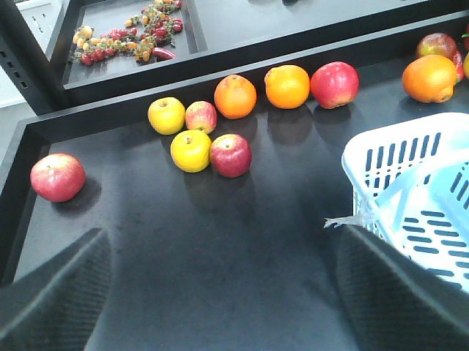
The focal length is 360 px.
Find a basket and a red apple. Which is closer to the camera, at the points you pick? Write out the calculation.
Basket: pixel (419, 219), depth ≈ 55.6 cm
Red apple: pixel (57, 175), depth ≈ 66.3 cm
Depths: 55.6 < 66.3
Closer to the camera: basket
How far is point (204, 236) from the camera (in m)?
0.60
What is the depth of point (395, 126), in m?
0.49
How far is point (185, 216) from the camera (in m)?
0.64
